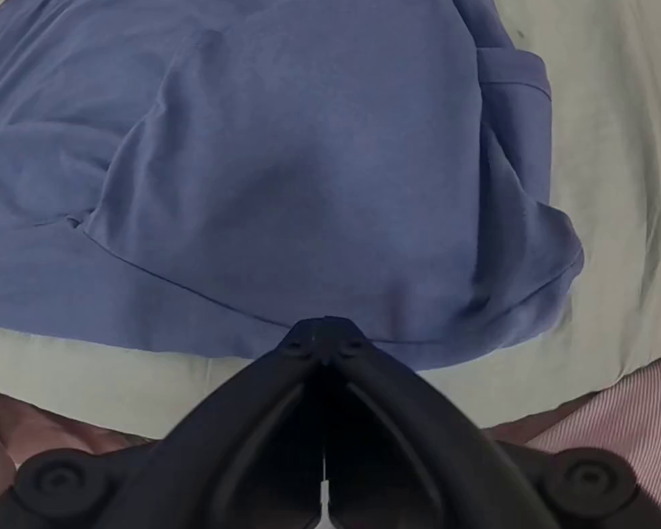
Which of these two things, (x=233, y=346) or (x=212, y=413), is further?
(x=233, y=346)

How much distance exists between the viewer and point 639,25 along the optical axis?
0.494 ft

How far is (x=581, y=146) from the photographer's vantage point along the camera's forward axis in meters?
0.149

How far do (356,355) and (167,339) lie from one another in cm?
11.4

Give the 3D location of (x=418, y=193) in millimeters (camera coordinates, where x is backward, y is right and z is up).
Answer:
(-159, 37, 29)

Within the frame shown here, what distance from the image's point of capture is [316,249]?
0.166 meters

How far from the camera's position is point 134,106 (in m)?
0.211

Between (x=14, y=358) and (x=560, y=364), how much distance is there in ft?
0.975

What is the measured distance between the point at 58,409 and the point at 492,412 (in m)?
0.218

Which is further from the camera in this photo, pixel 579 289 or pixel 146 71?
pixel 146 71

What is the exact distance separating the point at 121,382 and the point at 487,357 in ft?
0.550

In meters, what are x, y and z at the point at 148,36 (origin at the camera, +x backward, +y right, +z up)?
(-0.221, -0.135, 0.158)

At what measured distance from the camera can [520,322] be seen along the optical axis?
5.54 inches

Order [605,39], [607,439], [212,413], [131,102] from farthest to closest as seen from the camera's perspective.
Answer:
[131,102]
[605,39]
[607,439]
[212,413]

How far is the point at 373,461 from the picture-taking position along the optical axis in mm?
81

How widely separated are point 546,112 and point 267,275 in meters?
0.149

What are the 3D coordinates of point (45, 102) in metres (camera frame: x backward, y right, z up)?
(-0.222, -0.221, 0.110)

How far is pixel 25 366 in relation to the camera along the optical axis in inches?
7.43

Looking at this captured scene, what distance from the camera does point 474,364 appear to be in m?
0.145

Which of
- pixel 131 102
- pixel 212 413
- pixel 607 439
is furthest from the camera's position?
pixel 131 102

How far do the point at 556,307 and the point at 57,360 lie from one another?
9.91 inches

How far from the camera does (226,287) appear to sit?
0.559ft
